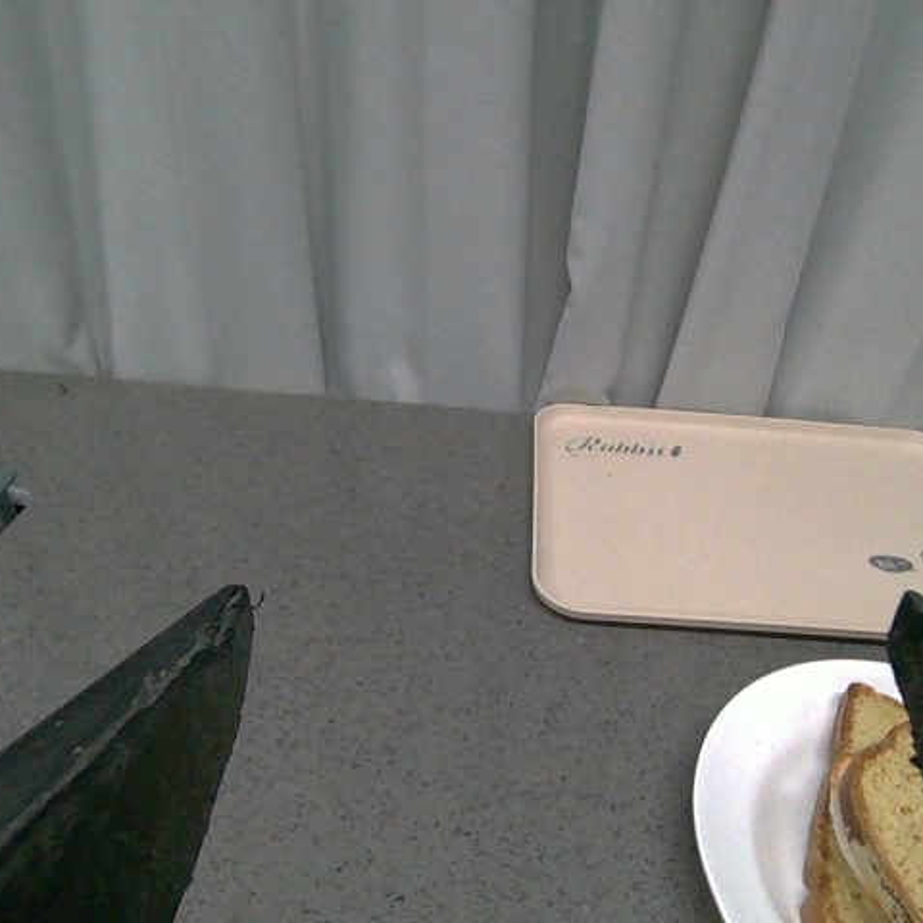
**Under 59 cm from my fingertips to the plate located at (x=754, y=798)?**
yes

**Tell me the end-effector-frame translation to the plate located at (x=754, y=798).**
11.9 cm right, 25.4 cm down, 16.5 cm forward

